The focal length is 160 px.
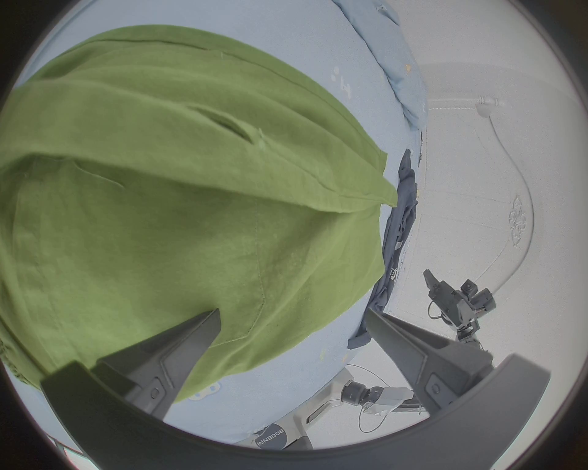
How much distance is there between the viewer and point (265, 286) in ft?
0.354

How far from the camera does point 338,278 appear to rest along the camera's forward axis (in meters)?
0.186

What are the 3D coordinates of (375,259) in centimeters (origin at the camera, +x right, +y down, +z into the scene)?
(15.7, 4.6, 28.2)

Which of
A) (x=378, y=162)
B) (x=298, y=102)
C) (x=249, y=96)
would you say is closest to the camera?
(x=249, y=96)

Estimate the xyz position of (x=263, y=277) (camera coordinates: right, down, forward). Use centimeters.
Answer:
(-2.1, 2.9, 10.8)

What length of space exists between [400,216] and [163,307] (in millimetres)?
563

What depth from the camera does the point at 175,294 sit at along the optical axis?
69mm

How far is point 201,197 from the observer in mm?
75

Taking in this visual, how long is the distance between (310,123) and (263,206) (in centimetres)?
7.3

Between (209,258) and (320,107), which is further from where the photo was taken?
(320,107)

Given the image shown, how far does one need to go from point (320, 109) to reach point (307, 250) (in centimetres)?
12.9

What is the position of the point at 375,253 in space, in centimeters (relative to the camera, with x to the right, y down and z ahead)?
(15.6, 3.4, 28.3)

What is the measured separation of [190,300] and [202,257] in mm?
26

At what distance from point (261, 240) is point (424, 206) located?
0.887m

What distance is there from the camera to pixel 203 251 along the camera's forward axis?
0.259 ft

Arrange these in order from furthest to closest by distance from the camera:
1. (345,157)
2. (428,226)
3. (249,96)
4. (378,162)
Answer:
(428,226), (378,162), (345,157), (249,96)

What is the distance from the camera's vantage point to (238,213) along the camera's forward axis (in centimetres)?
9.1

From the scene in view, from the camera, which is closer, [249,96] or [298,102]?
[249,96]

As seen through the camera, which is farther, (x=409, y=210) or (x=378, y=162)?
(x=409, y=210)

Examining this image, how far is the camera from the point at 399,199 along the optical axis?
0.395m

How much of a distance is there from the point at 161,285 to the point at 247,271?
52mm

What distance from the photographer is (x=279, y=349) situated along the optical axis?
0.391 feet

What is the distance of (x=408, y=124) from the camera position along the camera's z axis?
0.435 metres
